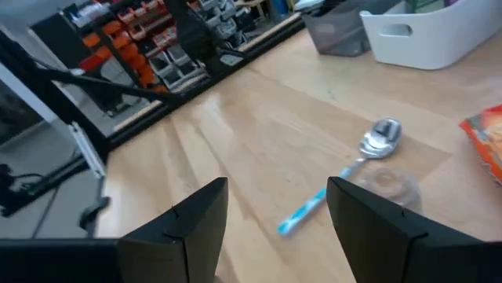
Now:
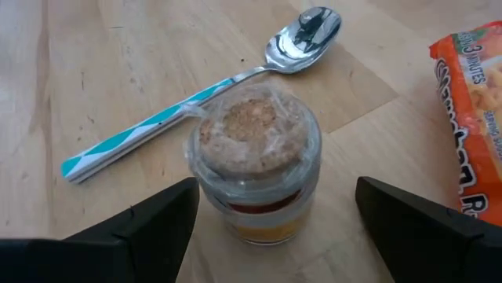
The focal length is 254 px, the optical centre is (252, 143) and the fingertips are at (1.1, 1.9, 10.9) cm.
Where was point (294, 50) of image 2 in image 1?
[379, 144]
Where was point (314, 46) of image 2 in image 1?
[389, 140]
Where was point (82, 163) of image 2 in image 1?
[291, 224]
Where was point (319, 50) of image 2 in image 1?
[394, 142]
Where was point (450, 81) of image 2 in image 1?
[473, 141]
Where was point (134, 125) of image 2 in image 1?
[305, 202]
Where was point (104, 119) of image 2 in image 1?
[285, 204]
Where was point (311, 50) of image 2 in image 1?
[388, 142]
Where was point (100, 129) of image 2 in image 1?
[285, 209]
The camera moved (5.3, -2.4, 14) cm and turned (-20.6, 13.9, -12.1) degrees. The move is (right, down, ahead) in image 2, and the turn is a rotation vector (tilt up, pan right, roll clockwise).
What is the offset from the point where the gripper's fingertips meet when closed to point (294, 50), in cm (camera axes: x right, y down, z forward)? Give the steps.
In image 1: (379, 144)
Lens distortion: small, but there's too little parallax to triangulate reliably
Estimated depth ≈ 15.3 cm
Right of the camera = (x − centre x) × depth / focal length = (294 − 252) × 15.3 / 254 = 2.5 cm
Down from the camera = (y − centre y) × depth / focal length = (50 − 143) × 15.3 / 254 = -5.6 cm
From the fingertips = (right, down, depth) − fingertips = (2.5, -5.6, 15.3) − (1.1, 1.9, 10.9) = (1.4, -7.5, 4.4) cm
Would the fingertips close on that exact spot? no
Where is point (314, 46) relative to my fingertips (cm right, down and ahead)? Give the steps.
In image 1: (389, 140)
Lens distortion: small
Corrected for the turn = (389, 140) rotated by (20.6, -13.9, 12.1) degrees = (329, 72)
Disparity in y = 72 − 46 = 26 px
Pixels from centre = 72 − 143 = -71 px
Depth = (focal length × move down − pixels from centre × move ahead) / disparity = (254 × (-2.4) − (-71) × 14) / 26 = (-609.6 − (-994)) / 26 = 384.4 / 26 = 14.8 cm
Right of the camera = (x − centre x) × depth / focal length = (314 − 252) × 14.8 / 254 = 3.6 cm
Down from the camera = (y − centre y) × depth / focal length = (46 − 143) × 14.8 / 254 = -5.7 cm
From the fingertips = (right, down, depth) − fingertips = (3.6, -5.7, 14.8) − (1.1, 1.9, 10.9) = (2.5, -7.6, 3.9) cm
Would the fingertips close on that exact spot? no
